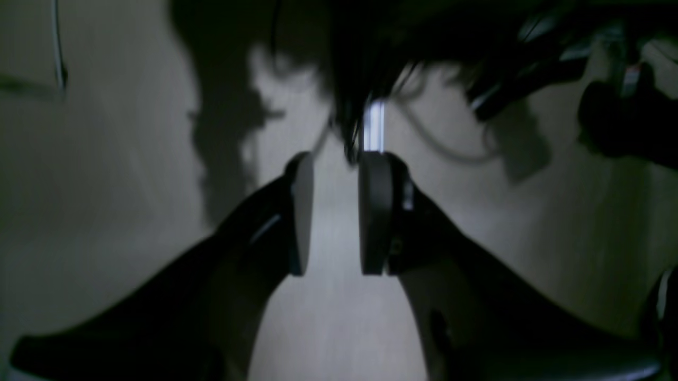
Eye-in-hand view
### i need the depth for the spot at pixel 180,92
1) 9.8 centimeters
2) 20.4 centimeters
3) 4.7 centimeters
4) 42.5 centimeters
2)

